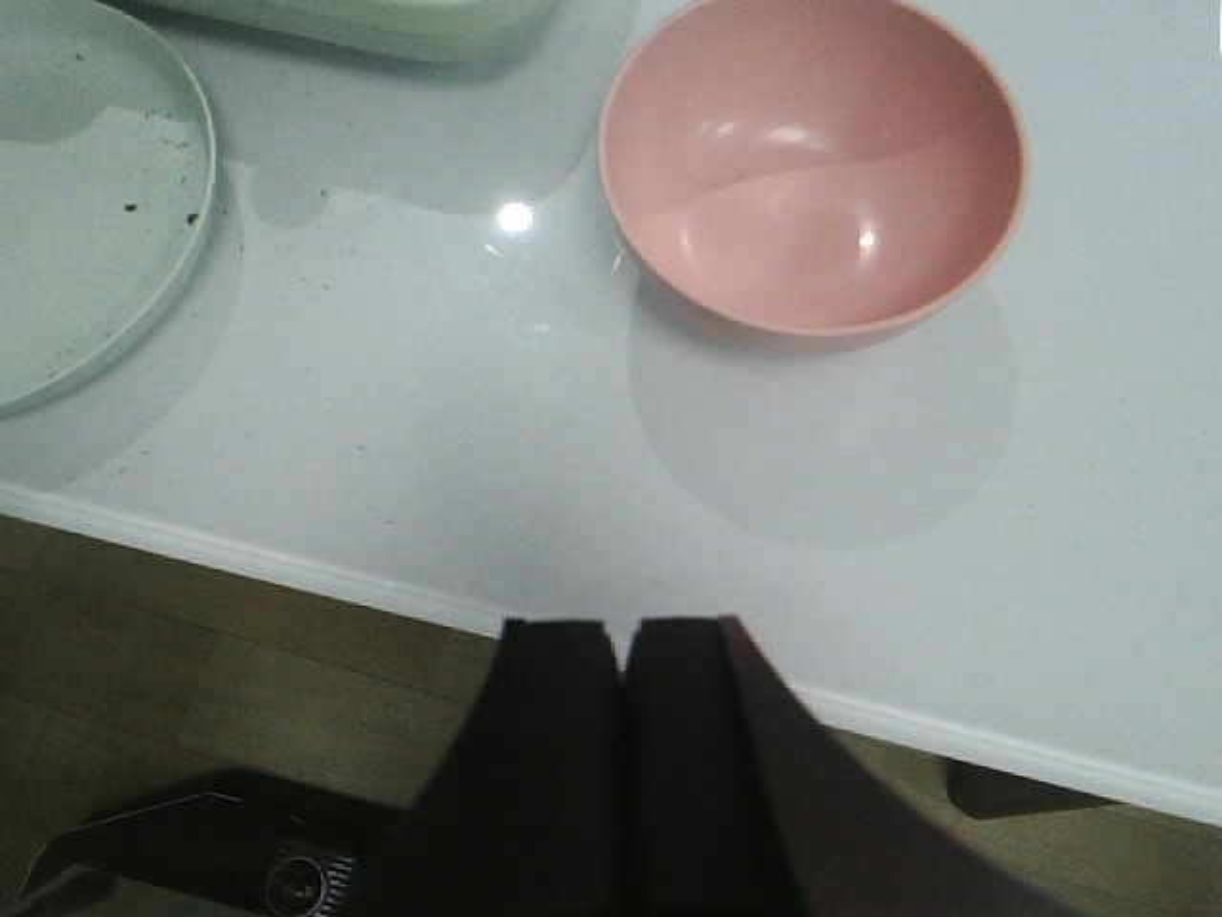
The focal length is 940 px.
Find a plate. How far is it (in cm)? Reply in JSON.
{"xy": [107, 138], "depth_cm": 36.4}
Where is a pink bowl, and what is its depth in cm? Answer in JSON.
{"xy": [812, 157], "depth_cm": 35.0}
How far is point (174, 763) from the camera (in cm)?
112.6
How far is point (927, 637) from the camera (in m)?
0.30
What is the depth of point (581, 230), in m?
0.36
